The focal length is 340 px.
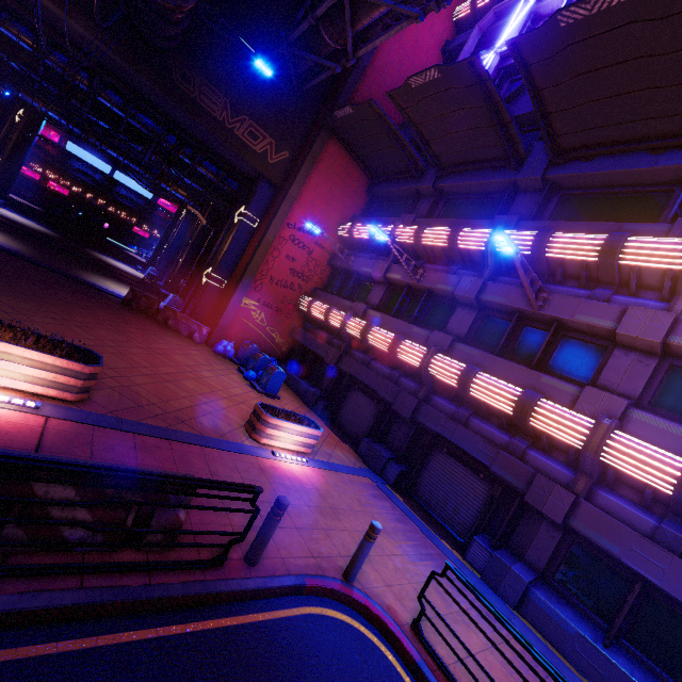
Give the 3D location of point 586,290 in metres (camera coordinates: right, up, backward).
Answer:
(6.97, 1.44, -9.68)

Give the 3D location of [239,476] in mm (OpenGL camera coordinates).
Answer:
(-2163, -2887, -7246)

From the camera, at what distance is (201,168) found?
19.9 m

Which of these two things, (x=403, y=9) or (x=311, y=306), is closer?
(x=403, y=9)

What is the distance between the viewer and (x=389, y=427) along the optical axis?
12875mm

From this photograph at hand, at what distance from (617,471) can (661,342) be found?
3.08 m

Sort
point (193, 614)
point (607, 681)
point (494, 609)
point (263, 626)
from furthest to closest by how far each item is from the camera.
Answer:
point (607, 681) → point (494, 609) → point (263, 626) → point (193, 614)

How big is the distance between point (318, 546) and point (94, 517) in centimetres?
385

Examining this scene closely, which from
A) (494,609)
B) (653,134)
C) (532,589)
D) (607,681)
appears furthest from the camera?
(653,134)

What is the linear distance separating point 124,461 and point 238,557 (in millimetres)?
2575

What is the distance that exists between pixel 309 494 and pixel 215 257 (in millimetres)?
16193

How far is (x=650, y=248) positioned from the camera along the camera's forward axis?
8172 mm

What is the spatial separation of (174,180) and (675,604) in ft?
111

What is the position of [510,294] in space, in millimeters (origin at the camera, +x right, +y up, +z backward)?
(5424, 1479, -10883)

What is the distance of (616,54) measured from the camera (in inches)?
319

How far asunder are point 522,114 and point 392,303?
29.3 ft

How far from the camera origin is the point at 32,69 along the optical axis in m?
15.7

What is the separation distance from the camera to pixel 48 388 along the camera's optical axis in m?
6.33

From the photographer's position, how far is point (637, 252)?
835cm

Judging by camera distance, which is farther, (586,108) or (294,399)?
(294,399)

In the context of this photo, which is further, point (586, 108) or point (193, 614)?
point (586, 108)

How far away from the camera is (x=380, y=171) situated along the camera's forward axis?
18422 millimetres

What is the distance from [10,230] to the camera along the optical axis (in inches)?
765
